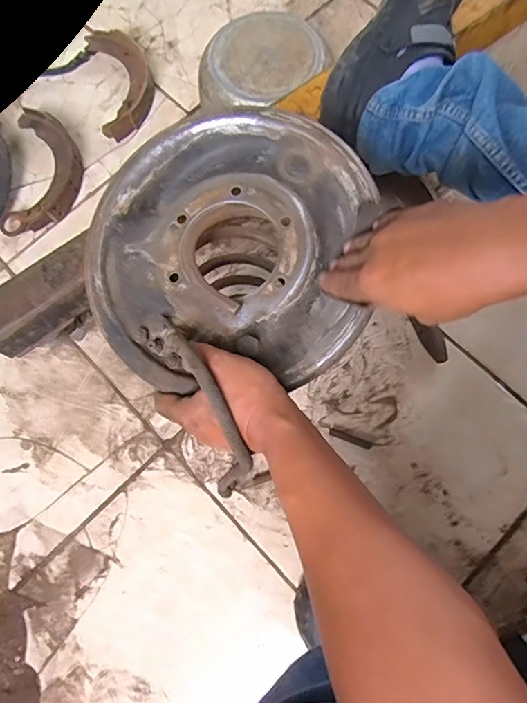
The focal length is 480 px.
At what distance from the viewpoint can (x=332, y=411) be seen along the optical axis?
685mm

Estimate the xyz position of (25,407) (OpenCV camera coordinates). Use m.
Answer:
(-0.353, 0.083, 0.708)

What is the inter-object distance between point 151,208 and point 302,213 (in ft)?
0.504

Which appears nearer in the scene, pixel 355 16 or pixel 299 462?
pixel 299 462

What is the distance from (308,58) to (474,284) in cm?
58.1

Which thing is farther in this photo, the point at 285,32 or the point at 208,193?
the point at 285,32

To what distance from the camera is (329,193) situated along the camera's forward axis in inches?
17.01

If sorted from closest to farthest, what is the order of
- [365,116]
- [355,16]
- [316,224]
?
[316,224]
[365,116]
[355,16]

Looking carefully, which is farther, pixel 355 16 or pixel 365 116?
pixel 355 16

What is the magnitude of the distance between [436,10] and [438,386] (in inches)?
17.95

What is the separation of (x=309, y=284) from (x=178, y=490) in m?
0.384

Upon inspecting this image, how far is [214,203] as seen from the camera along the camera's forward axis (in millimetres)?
440

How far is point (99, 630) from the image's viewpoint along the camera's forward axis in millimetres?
624

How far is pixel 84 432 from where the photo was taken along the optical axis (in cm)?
69.3

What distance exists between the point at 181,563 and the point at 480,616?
479mm

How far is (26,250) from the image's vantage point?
2.523 feet

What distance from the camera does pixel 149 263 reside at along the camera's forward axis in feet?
1.459

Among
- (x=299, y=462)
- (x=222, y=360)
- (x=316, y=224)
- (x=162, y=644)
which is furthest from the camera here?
(x=162, y=644)

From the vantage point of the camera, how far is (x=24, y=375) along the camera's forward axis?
0.717 metres

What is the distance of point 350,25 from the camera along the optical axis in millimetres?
861

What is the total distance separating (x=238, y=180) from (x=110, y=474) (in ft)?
1.474

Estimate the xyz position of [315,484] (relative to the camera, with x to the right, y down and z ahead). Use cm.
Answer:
(3.3, 8.5, 30.5)

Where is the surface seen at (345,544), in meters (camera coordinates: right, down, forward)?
(0.047, 0.110, 0.272)
